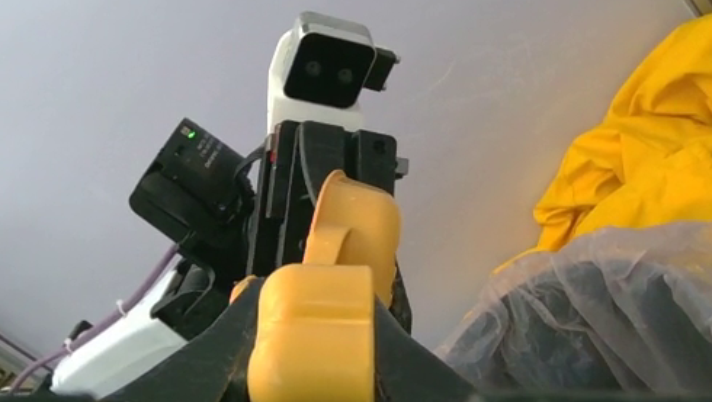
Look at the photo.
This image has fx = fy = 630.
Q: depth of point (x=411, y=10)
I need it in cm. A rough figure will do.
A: 79cm
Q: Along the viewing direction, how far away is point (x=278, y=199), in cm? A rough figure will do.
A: 32cm
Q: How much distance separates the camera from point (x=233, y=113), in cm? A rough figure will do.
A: 82cm
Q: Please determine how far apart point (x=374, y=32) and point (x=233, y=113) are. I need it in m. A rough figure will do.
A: 0.21m
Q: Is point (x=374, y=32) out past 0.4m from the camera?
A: yes
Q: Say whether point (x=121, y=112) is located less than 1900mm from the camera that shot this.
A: yes
